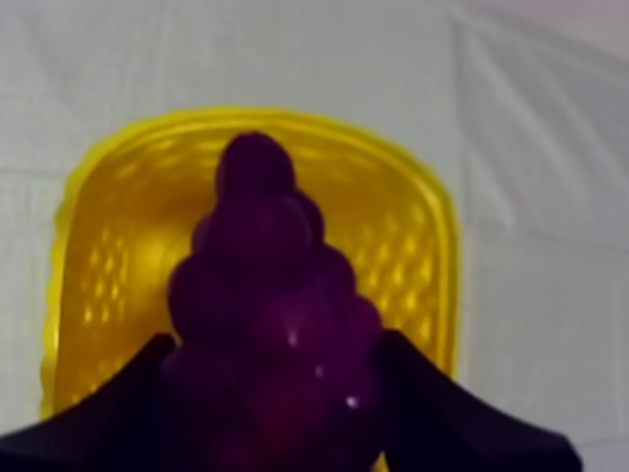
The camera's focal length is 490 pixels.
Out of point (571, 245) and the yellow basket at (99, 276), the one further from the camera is point (571, 245).
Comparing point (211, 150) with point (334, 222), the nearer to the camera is point (211, 150).
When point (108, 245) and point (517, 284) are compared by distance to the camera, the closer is point (108, 245).
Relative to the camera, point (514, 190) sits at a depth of 35.6 cm.
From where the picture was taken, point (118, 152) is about 19.3 cm away.
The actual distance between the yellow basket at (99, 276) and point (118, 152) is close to 7.1 cm.
